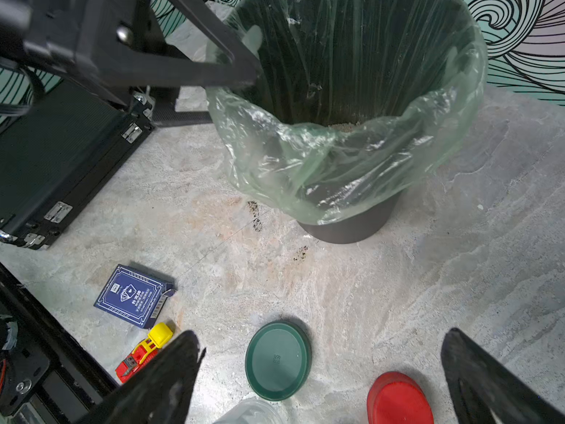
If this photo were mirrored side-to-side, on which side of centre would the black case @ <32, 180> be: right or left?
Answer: right
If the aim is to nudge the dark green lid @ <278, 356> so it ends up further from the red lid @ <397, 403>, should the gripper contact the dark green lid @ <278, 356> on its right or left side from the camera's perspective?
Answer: right
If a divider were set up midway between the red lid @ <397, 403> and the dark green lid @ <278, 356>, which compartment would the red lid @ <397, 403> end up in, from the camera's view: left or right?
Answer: right
